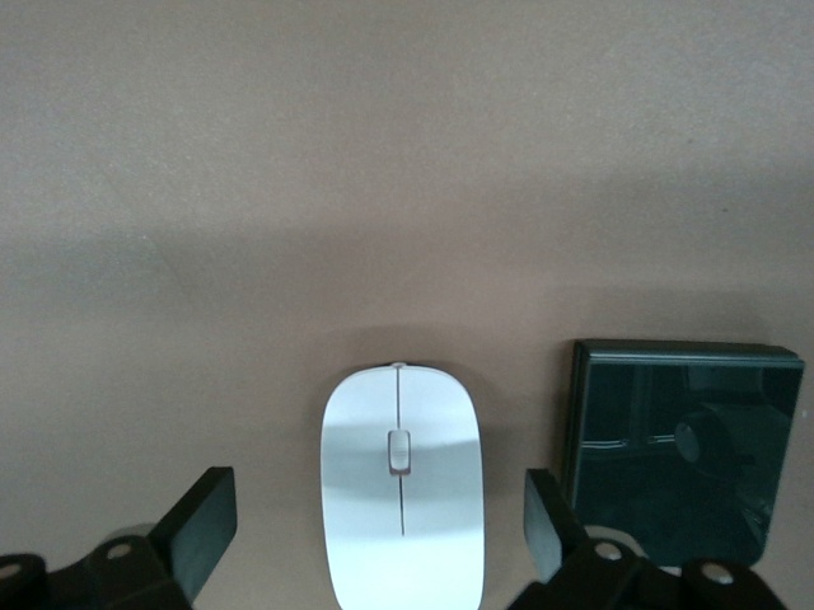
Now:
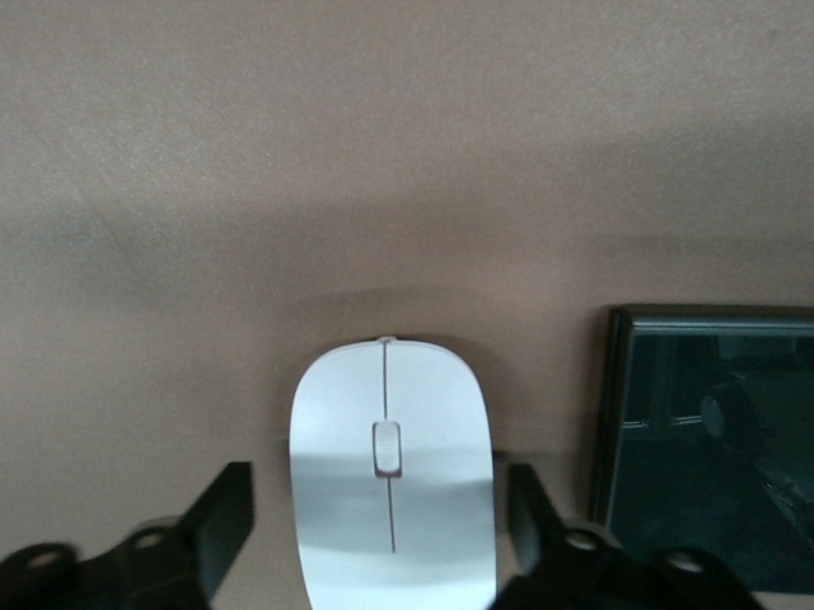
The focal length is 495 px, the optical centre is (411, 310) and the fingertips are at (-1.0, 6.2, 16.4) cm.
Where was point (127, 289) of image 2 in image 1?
[175, 309]
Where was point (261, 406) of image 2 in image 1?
[293, 417]
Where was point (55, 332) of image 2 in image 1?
[108, 342]
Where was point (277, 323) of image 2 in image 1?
[309, 350]
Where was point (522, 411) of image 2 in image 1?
[504, 423]
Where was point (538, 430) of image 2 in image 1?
[516, 441]
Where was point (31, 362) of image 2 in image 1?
[86, 368]
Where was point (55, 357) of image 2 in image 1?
[106, 365]
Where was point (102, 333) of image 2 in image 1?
[149, 347]
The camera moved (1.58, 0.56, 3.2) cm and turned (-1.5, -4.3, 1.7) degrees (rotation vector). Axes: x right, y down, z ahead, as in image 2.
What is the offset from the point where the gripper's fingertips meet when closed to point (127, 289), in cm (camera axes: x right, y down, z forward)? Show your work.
Match in image 1: (175, 309)
Lens distortion: small
With the camera's turn undone = (175, 309) rotated by (1.5, 4.3, -1.7) degrees = (219, 303)
Disparity in x = 219 - 127 = 92 px
Pixels from centre = 219 - 411 = -192 px
Depth = (focal length × move right - pixels from centre × move ahead) / disparity = (495 × 1.58 - (-192) × 3.2) / 92 = (782.1 - (-614.4)) / 92 = 1396.5 / 92 = 15.2 cm
Right of the camera = (x - centre x) × depth / focal length = (127 - 411) × 15.2 / 495 = -8.7 cm
Down from the camera = (y - centre y) × depth / focal length = (289 - 310) × 15.2 / 495 = -0.6 cm
Offset = (right, down, depth) - fingertips = (-8.7, -0.6, 15.2) - (-1.0, 6.2, 16.4) = (-7.7, -6.8, -1.2) cm
Would closing now pinch that exact spot? no
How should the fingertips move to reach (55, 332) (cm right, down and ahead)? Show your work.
Match in image 1: (108, 342)
Lens distortion: small
With the camera's turn undone = (108, 342) rotated by (1.5, 4.3, -1.7) degrees = (158, 336)
Disparity in x = 158 - 55 = 103 px
Pixels from centre = 158 - 411 = -253 px
Depth = (focal length × move right - pixels from centre × move ahead) / disparity = (495 × 1.58 - (-253) × 3.2) / 103 = (782.1 - (-809.6)) / 103 = 1591.7 / 103 = 15.5 cm
Right of the camera = (x - centre x) × depth / focal length = (55 - 411) × 15.5 / 495 = -11.1 cm
Down from the camera = (y - centre y) × depth / focal length = (332 - 310) × 15.5 / 495 = 0.7 cm
Offset = (right, down, depth) - fingertips = (-11.1, 0.7, 15.5) - (-1.0, 6.2, 16.4) = (-10.1, -5.5, -0.9) cm
Would closing now pinch that exact spot? no
